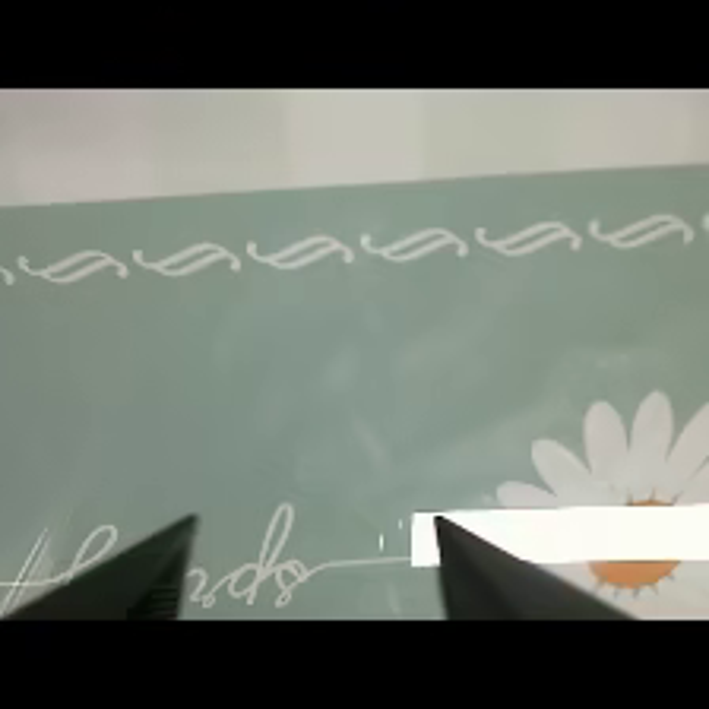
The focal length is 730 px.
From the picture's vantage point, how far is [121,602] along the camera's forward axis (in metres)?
0.14

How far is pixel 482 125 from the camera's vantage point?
214mm

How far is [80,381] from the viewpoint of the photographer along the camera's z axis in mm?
244

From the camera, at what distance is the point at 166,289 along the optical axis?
23.1cm

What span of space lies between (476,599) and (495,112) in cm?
13.9

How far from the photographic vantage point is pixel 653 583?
281 mm

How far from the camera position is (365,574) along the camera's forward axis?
280mm

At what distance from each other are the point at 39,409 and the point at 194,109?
0.11m

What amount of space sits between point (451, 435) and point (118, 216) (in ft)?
0.43

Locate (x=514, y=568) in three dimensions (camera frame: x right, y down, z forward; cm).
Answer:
(4.4, 3.7, 15.6)

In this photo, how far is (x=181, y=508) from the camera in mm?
265

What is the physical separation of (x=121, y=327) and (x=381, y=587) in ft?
0.46

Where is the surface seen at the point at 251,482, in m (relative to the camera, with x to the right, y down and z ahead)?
(-0.020, 0.032, 0.261)

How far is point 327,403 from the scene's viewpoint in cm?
24.9

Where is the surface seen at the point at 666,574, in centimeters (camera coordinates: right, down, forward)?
(13.8, 6.9, 27.9)

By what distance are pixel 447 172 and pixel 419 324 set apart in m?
0.05

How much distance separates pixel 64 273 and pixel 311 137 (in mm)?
88

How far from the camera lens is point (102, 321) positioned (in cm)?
23.6
